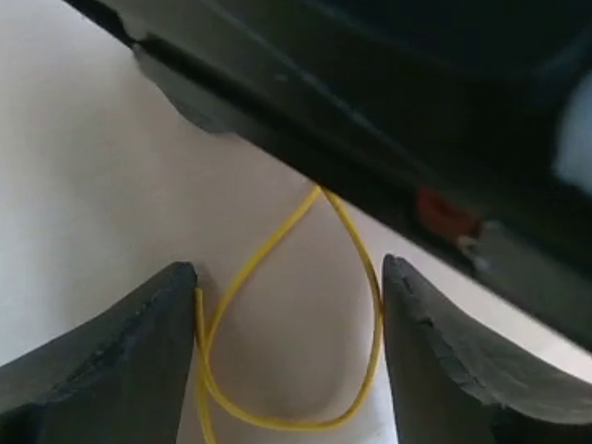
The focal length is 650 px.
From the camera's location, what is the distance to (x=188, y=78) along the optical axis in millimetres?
62

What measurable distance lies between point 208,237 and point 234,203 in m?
0.011

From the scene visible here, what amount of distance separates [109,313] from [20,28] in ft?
0.265

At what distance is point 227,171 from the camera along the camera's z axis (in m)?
0.160

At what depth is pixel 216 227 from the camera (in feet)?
0.522

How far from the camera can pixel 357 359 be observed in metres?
0.165

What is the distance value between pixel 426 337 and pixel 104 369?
1.79 inches

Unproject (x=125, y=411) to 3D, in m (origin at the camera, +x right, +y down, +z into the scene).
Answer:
(-0.024, 0.027, 0.093)

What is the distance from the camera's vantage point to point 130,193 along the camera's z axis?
155 millimetres

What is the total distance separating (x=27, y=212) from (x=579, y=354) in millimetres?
148

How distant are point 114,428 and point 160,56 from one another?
2.03 inches

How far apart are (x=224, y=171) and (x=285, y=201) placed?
1.7 centimetres

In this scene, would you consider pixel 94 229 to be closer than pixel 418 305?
No

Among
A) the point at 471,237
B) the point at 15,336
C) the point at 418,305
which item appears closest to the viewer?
the point at 471,237

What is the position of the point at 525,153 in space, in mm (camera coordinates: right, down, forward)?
(14, -4, 38)

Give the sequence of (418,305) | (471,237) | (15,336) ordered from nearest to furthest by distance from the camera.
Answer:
(471,237) < (418,305) < (15,336)

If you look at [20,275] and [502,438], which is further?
[20,275]

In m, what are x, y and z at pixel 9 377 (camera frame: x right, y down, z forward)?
(-0.037, 0.020, 0.084)

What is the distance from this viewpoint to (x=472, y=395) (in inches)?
2.89

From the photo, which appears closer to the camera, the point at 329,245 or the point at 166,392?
the point at 166,392

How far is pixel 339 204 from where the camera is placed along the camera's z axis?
0.165 metres

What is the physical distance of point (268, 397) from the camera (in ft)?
0.527

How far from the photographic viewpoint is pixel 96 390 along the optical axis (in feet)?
0.268
